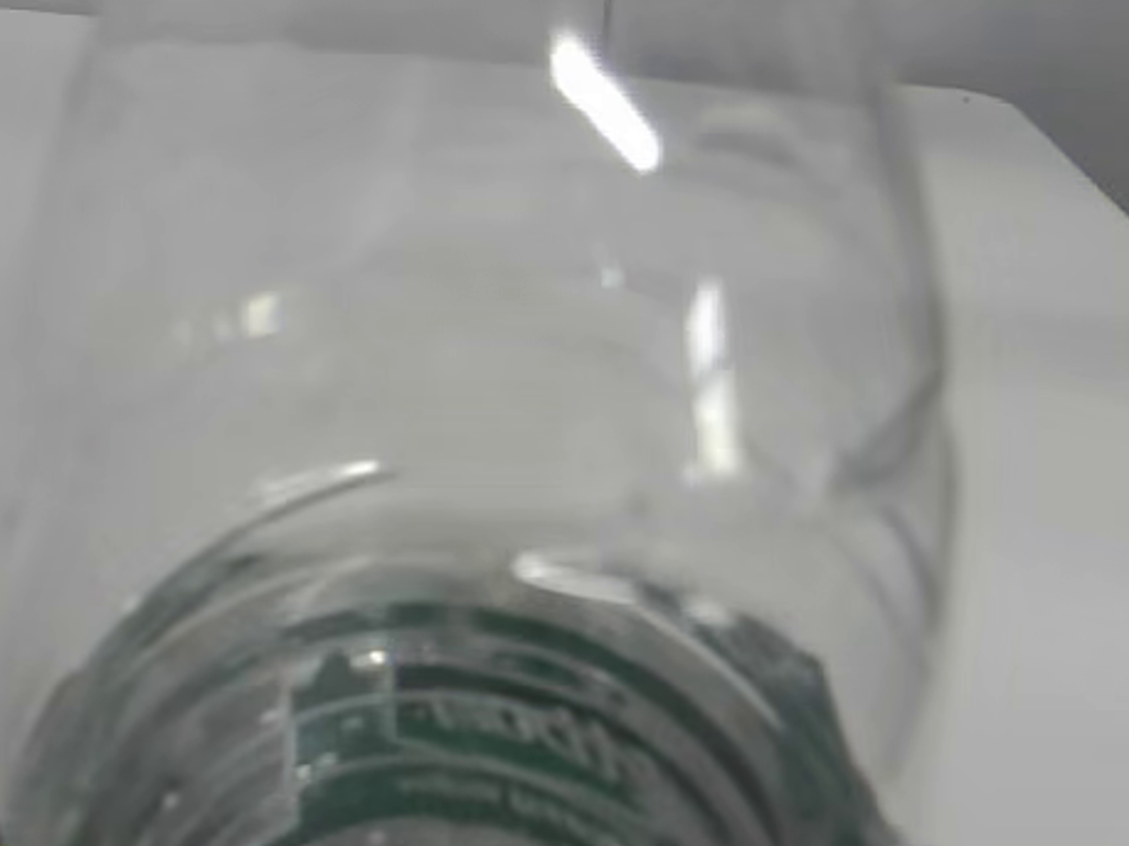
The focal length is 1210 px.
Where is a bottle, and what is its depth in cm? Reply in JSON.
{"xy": [605, 526], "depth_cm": 27.8}
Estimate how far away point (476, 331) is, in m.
0.36
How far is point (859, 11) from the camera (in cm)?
63.6
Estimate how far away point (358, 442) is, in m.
0.31
